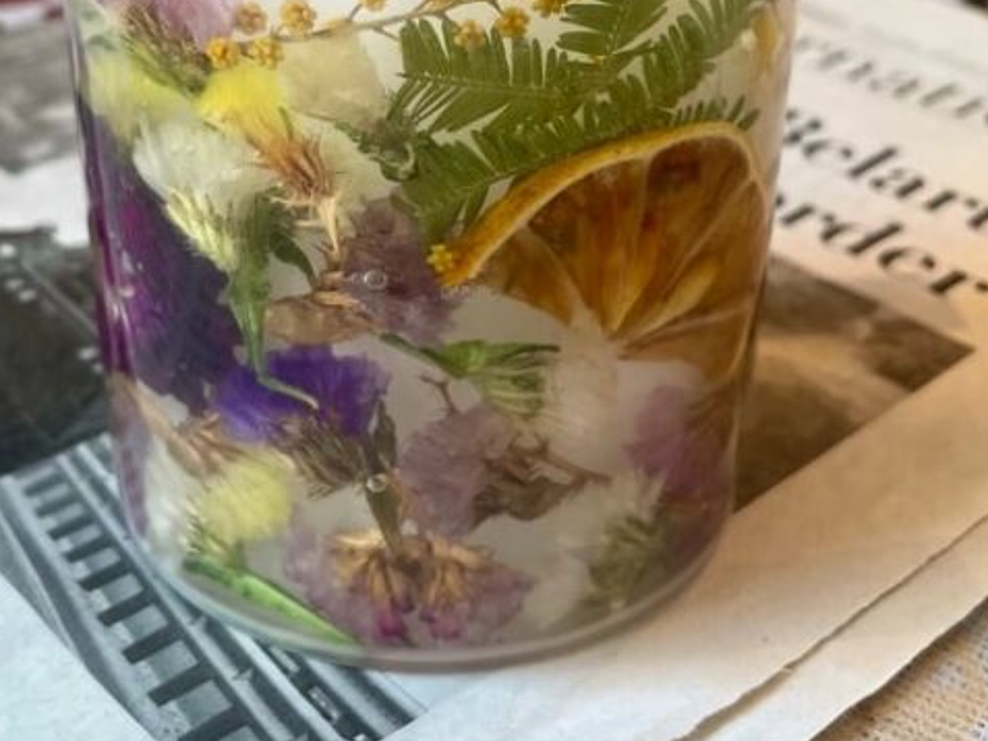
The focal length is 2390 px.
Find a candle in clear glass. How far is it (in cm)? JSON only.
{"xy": [427, 187], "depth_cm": 26.3}
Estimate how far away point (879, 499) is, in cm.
32.4
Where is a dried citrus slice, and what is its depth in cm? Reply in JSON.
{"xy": [636, 243], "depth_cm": 27.6}
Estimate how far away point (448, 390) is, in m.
0.275
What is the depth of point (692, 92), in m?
0.272
